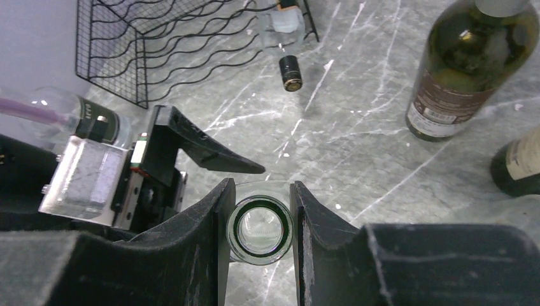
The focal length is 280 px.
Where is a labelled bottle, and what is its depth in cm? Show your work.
Position in the image: (55, 109)
Opposite edges: (56, 144), (73, 94)
Apparent size = sqrt((73 - 56)**2 + (144 - 94)**2) = 53 px
Real size ~ 8.9 cm
Depth = focal length * real size / apparent size = 280 * 8.9 / 53 = 47.0 cm
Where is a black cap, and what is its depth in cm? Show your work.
Position in the image: (291, 76)
Opposite edges: (286, 56), (294, 90)
Apparent size = sqrt((294 - 286)**2 + (90 - 56)**2) = 35 px
Real size ~ 5.2 cm
Depth = focal length * real size / apparent size = 280 * 5.2 / 35 = 41.6 cm
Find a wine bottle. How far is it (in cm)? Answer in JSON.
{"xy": [514, 168], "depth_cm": 28.7}
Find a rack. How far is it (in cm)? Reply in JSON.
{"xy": [151, 43], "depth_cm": 61.0}
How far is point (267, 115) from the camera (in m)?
0.471
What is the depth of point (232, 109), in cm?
49.7
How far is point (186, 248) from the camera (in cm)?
6.8
